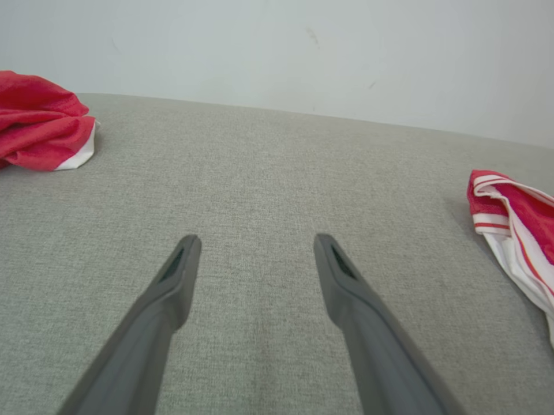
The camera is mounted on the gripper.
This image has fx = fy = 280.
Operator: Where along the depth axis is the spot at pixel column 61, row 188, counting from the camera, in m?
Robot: Roughly 0.204 meters.
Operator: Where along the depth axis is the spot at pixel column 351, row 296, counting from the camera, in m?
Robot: Roughly 0.076 meters.
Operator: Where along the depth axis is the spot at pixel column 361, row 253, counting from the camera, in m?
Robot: Roughly 0.204 meters.
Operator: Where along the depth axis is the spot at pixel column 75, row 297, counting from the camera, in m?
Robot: Roughly 0.149 meters.
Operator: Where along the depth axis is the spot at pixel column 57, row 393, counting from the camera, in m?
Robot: Roughly 0.119 meters.
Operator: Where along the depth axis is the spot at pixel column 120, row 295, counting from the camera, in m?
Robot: Roughly 0.154 meters.
